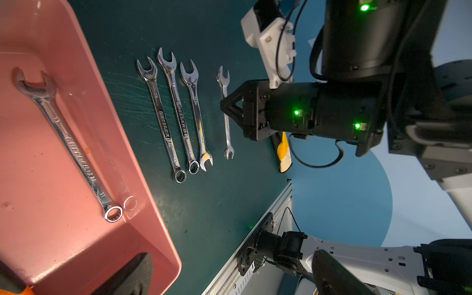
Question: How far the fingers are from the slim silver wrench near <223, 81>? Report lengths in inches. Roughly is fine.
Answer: 11 inches in a straight line.

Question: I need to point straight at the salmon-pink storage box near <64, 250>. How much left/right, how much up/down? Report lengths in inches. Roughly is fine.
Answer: Shift it 7 inches to the left and 3 inches down.

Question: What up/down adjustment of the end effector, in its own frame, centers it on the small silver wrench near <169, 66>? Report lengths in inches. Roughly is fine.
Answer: Jog 3 inches up.

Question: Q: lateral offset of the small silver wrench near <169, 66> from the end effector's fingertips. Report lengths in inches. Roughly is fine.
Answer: About 4 inches to the left, I think.

